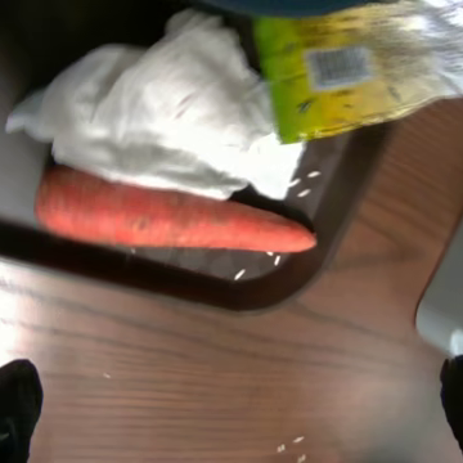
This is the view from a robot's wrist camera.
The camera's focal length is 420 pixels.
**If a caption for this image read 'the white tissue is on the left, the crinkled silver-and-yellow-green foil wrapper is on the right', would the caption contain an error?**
No

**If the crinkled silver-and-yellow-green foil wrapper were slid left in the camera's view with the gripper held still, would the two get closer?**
Yes

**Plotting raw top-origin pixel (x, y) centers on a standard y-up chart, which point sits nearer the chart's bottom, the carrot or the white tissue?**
The white tissue

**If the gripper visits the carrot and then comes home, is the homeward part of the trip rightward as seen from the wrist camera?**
Yes

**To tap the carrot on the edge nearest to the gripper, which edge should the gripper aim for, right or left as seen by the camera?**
Right

